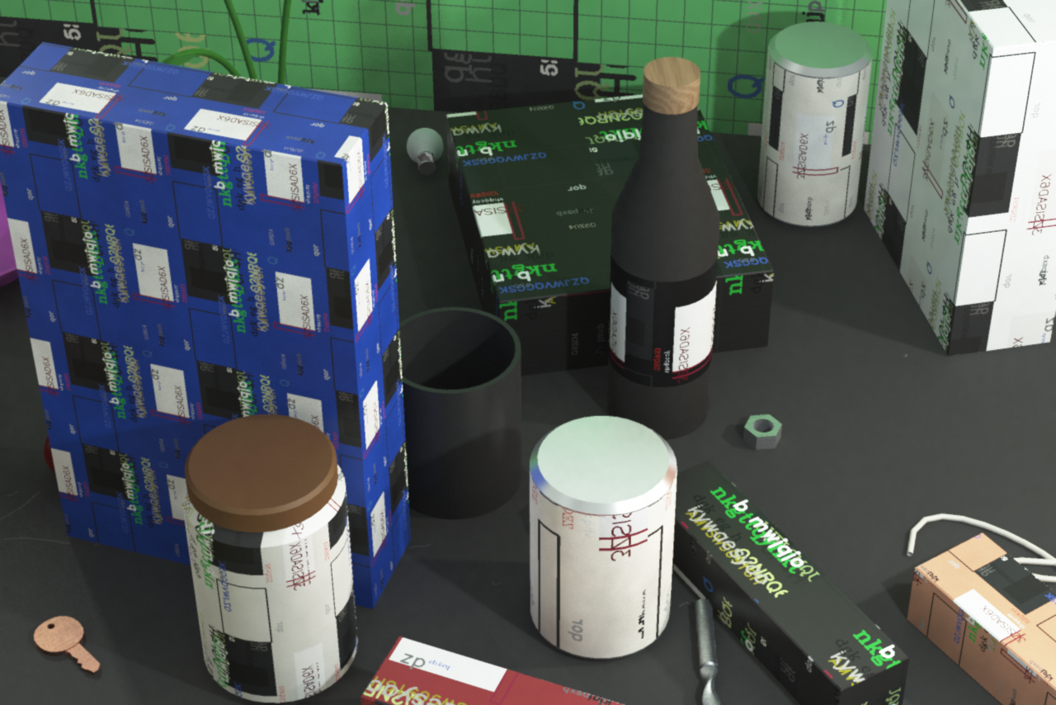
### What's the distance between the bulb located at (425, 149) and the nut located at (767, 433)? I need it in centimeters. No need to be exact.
35 cm

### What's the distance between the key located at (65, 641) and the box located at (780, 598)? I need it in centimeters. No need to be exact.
37 cm

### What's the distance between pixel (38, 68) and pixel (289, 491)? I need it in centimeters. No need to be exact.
24 cm

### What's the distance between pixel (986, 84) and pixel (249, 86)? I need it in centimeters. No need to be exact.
42 cm

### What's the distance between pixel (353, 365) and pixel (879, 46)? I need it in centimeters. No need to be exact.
57 cm

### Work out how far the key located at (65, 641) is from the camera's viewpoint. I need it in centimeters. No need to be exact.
114 cm

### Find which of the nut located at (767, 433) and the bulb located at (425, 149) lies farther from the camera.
the bulb

